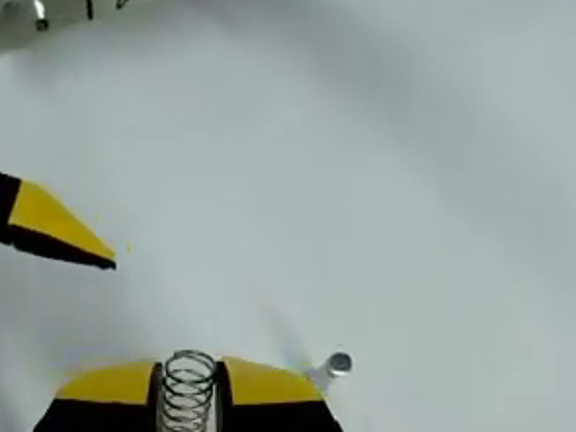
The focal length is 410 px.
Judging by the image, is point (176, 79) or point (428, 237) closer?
point (428, 237)

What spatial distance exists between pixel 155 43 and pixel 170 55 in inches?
1.11

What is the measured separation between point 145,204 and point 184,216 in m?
0.030

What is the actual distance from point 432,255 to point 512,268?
73 millimetres

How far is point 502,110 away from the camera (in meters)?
0.384

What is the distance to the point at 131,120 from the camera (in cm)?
31.7

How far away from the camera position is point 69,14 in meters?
1.721

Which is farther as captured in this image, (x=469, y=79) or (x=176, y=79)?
(x=469, y=79)

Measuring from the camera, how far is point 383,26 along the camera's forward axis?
437mm

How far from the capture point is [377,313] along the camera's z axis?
25.6cm

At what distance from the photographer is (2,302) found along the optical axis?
0.220 m

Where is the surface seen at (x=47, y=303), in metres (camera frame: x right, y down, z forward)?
(-0.148, 0.059, 0.226)

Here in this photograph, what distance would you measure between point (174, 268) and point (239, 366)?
0.515ft

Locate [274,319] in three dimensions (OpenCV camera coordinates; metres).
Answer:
(-0.006, 0.062, 0.245)

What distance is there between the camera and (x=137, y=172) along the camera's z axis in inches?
11.40

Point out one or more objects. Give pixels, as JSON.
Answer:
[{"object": "spring", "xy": [188, 409]}]

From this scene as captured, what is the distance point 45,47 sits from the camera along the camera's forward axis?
364 mm

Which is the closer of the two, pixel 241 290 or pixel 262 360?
pixel 262 360
